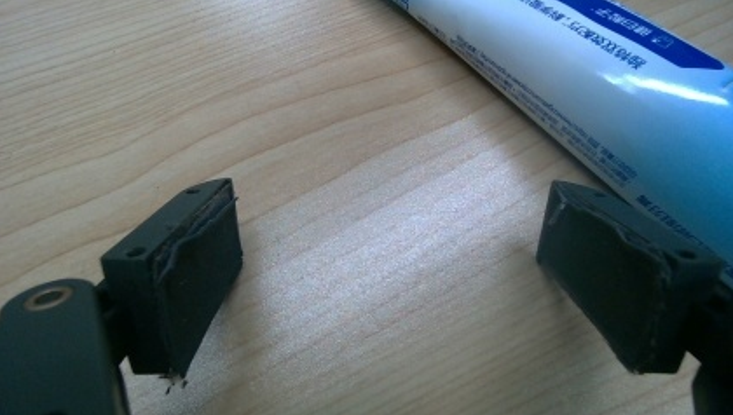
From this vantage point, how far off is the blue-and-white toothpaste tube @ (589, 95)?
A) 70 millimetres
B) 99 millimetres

B) 99 millimetres

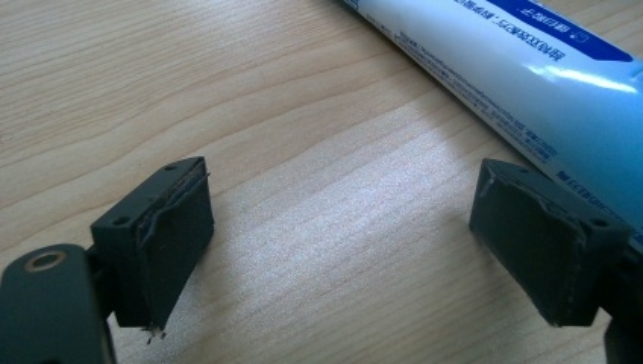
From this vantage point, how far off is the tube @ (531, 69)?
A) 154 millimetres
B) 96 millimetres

B) 96 millimetres

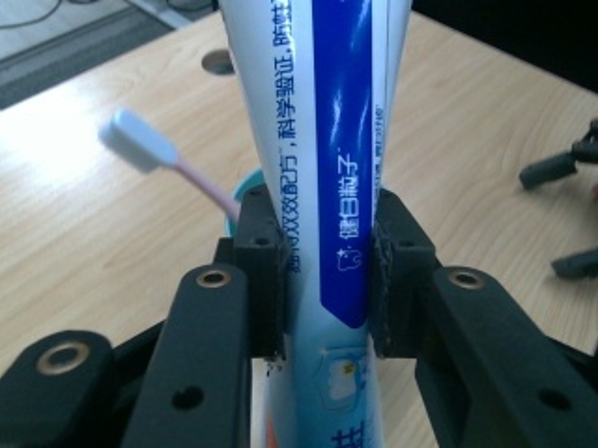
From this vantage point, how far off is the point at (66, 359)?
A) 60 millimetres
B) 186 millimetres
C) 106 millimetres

A) 60 millimetres

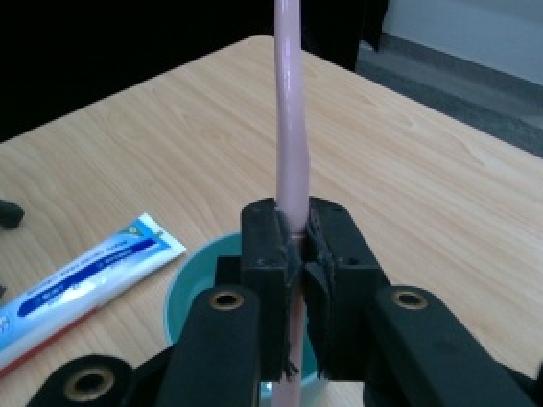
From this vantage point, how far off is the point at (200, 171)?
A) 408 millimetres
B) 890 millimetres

A) 408 millimetres

